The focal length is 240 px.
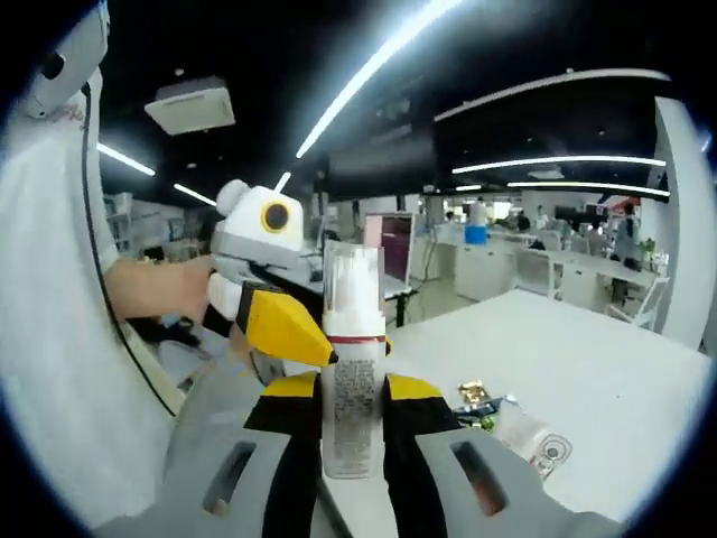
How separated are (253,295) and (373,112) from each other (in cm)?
81.4

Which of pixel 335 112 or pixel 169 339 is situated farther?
pixel 335 112

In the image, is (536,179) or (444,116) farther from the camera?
(536,179)

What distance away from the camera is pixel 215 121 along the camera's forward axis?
6.906 ft

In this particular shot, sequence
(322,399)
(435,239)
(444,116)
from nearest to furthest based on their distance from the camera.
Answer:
1. (322,399)
2. (444,116)
3. (435,239)

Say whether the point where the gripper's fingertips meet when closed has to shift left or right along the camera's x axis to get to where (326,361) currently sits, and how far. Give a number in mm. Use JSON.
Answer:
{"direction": "left", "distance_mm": 22}

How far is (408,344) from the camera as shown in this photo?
2.169ft

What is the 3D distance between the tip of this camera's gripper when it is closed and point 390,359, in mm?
503

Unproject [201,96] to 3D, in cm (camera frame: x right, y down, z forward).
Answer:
(-158.0, -179.7, 156.1)

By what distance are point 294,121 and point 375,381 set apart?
11.987 feet

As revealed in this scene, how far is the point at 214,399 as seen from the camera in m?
0.221

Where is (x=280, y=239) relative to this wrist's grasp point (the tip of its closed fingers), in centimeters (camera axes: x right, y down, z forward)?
(-7.4, -8.3, 6.8)

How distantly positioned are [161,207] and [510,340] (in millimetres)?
6070

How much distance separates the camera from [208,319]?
191mm

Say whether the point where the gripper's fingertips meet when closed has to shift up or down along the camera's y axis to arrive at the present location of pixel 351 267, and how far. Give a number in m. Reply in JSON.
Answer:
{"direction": "up", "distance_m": 0.057}

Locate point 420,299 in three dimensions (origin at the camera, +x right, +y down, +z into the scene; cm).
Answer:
(88.9, 38.5, 309.6)

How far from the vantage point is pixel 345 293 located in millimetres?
105

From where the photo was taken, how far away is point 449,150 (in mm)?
4113

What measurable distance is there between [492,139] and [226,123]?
13.674ft

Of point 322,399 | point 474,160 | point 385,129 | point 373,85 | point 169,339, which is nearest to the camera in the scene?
point 322,399

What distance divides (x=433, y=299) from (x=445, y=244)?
1.028 m

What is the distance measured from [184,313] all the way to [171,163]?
5.220 m

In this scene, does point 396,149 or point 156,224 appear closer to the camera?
point 396,149

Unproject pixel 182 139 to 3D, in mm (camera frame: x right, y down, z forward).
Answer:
(-2877, -2199, 2731)

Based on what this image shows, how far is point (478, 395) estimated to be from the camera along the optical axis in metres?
0.409

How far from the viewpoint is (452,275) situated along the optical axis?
11.700ft

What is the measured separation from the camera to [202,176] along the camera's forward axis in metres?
4.278
